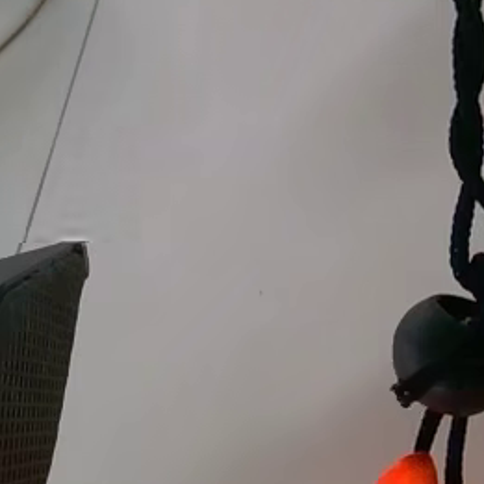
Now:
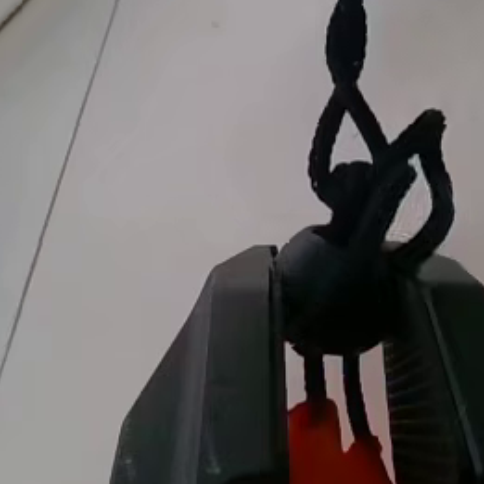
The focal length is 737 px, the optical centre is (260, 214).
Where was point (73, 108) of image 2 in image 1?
[28, 186]
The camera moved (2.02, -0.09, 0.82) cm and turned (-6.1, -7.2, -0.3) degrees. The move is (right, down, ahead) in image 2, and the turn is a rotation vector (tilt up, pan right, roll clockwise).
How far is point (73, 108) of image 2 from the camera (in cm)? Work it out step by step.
In image 1: (28, 186)
Lens distortion: small
Without the rotation = (28, 186) rotated by (6.1, 7.2, 0.3) degrees = (125, 108)
Disparity in x = 125 - 73 = 52 px
Pixels from centre = 125 - 260 = -135 px
Depth = (focal length × move right - pixels from centre × move ahead) / disparity = (737 × 2.02 - (-135) × 0.82) / 52 = (1488.74 - (-110.7)) / 52 = 1599.44 / 52 = 30.8 cm
